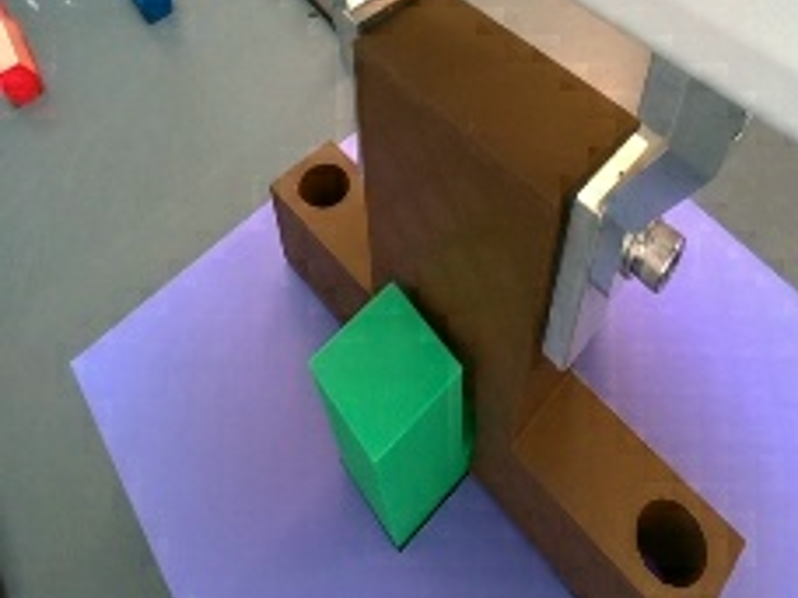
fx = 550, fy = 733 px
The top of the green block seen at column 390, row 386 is 11 cm above the table.
